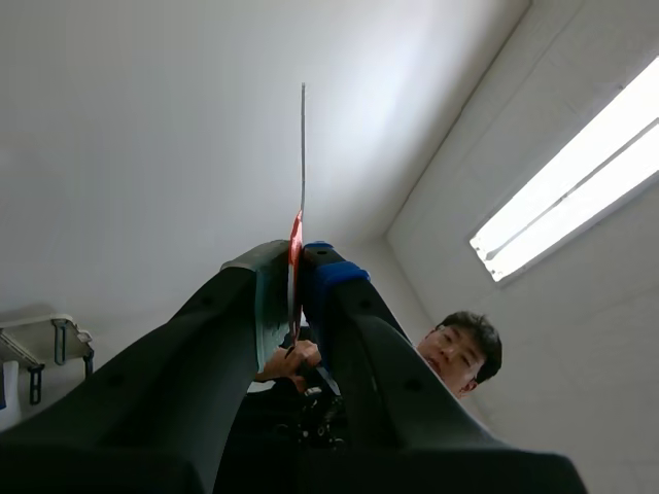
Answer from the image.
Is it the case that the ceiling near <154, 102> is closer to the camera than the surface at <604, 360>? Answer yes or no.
yes

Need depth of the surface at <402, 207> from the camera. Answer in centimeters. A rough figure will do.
267cm

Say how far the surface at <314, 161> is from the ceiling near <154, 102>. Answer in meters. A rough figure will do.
0.75m

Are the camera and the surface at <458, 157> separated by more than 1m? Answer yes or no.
yes

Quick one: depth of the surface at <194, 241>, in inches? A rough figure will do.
75in

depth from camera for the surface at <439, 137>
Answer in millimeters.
2112mm

